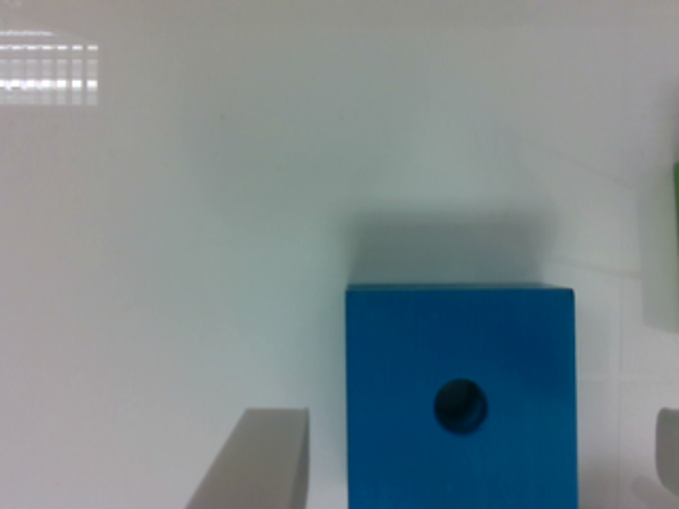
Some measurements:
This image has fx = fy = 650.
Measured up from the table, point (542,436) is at 3 centimetres.
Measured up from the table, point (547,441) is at 3 centimetres.
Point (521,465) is 3 centimetres above the table.
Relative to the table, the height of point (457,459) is 3 centimetres.
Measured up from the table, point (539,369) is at 3 centimetres.
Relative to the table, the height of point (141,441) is 0 centimetres.
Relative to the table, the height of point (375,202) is 0 centimetres.
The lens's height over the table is 22 centimetres.
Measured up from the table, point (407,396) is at 3 centimetres.
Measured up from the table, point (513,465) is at 3 centimetres.
